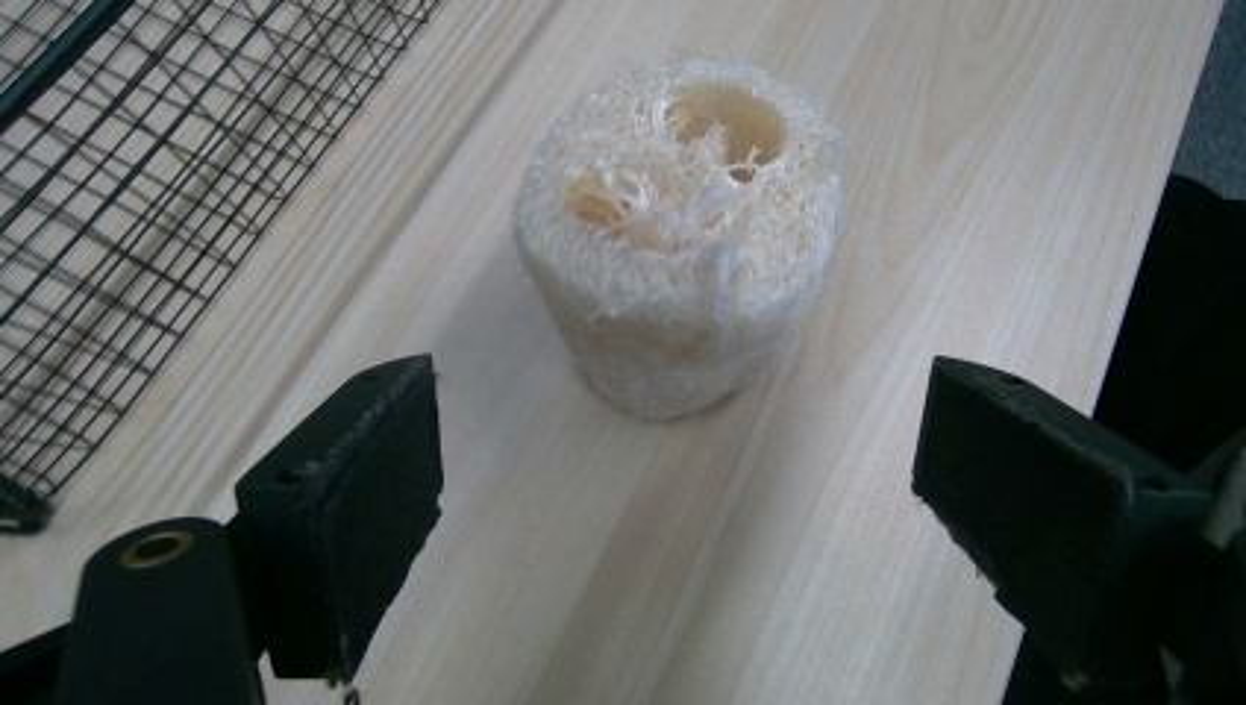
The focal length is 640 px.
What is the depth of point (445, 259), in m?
0.197
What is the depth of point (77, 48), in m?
0.125
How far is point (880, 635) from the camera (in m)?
0.165
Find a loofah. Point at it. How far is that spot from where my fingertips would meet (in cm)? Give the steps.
Where the fingertips would meet: pixel (677, 395), depth ~ 11.4 cm
Loofah: pixel (677, 233), depth ~ 11.0 cm
Ahead = object depth - fingertip depth = 11.0 - 11.4 = -0.4 cm
Right of the fingertips ~ 0.0 cm
Down from the fingertips ~ -2.8 cm
Straight-line distance = sqrt(ahead**2 + right**2 + down**2) = sqrt((-0.4)**2 + 0.0**2 + (-2.8)**2) = 2.8 cm
